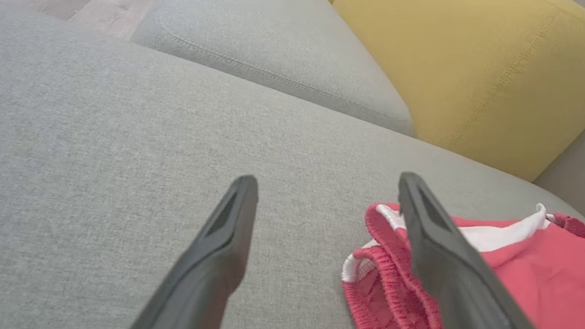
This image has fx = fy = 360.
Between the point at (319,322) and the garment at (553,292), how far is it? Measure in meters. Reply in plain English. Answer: distance from the garment at (553,292) to the point at (319,322) is roughly 0.204 m
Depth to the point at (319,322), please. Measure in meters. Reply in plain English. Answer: Relative to the camera, the point at (319,322) sits at a depth of 0.216 m.
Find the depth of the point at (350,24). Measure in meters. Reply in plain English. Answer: The camera sees the point at (350,24) at a depth of 1.290 m.
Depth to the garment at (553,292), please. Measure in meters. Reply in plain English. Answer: From where the picture was taken, the garment at (553,292) is about 0.273 m away.
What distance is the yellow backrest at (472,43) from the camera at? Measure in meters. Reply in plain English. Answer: The distance from the camera to the yellow backrest at (472,43) is 0.699 m.
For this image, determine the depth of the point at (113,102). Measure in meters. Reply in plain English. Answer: The z-distance from the camera to the point at (113,102) is 0.297 m.
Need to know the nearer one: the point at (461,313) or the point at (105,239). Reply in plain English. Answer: Of the point at (461,313) and the point at (105,239), the one in front from the camera's view is the point at (461,313).
